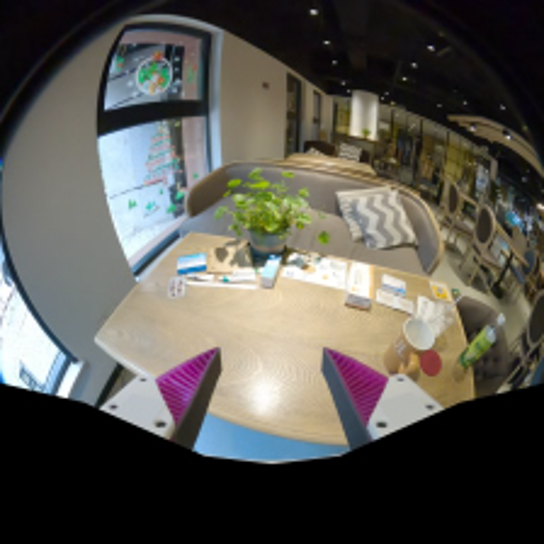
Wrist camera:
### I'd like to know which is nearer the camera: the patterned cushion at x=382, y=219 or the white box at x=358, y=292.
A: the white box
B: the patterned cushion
A

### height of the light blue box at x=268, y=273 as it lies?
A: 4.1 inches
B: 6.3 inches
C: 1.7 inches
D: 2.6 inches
C

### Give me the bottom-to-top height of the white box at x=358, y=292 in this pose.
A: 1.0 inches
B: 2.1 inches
B

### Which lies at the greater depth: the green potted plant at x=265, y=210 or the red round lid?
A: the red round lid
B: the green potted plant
B

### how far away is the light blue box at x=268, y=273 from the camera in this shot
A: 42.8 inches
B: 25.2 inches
B

